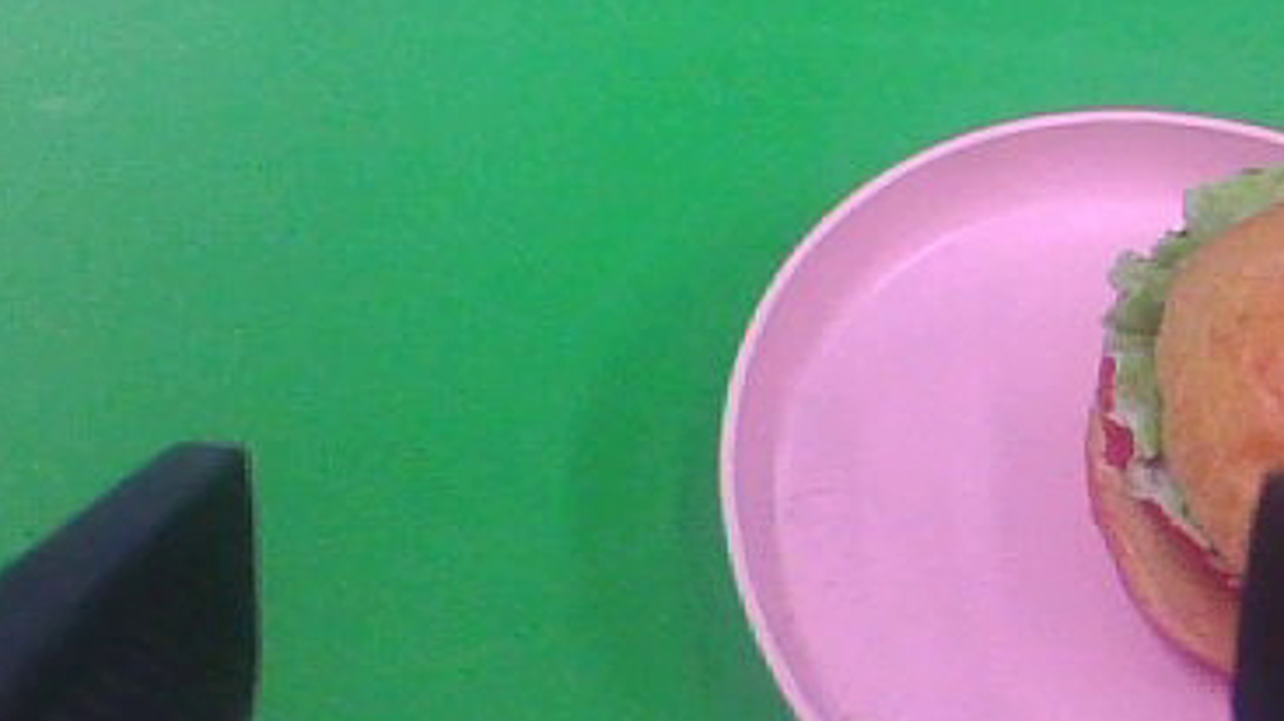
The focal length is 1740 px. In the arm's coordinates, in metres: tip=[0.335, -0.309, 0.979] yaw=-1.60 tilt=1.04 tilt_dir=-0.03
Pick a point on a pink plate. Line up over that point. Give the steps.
Pink plate: at (925, 505)
Spot straight below the gripper: below the image
Offset right in the image ≈ 0.044 m
Offset up in the image ≈ 0.128 m
Image right, in the arm's axes = (cos(yaw), sin(yaw)) = (cos(-1.60), sin(-1.60)) = (-0.029, -1.000)
Image up, in the arm's axes = (-sin(yaw), cos(yaw)) = (1.000, -0.029)
Move = offset right × image right + offset up × image up = 0.044 × (-0.029, -1.000) + 0.128 × (1.000, -0.029) = (0.127, -0.048) m
Target = tip + move = (0.335, -0.309) + (0.127, -0.048) = (0.462, -0.357) m
Length of the move = √(0.127² + (-0.048)²) = 0.136 m
Already lined up (within 0.02 m)? 0.136 ≥ 0.02, so no
